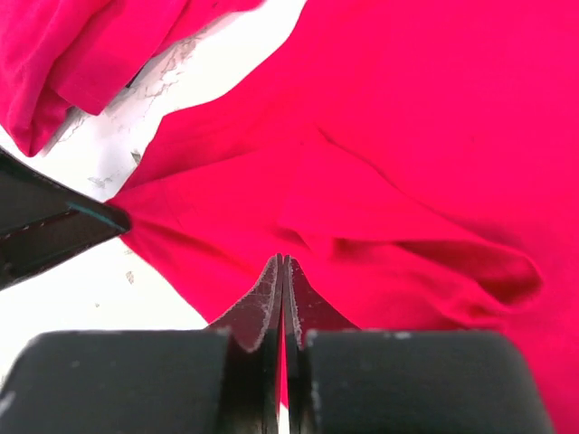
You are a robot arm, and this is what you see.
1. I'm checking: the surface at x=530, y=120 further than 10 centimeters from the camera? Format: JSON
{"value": true}
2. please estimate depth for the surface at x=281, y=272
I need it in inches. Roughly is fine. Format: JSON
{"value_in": 5}
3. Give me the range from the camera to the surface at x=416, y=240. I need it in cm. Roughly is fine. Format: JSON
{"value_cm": 20}
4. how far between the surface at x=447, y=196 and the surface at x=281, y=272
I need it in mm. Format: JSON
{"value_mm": 134}
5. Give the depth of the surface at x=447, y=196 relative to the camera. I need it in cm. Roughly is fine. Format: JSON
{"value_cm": 21}
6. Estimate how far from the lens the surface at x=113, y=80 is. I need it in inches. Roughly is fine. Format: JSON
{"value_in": 10}
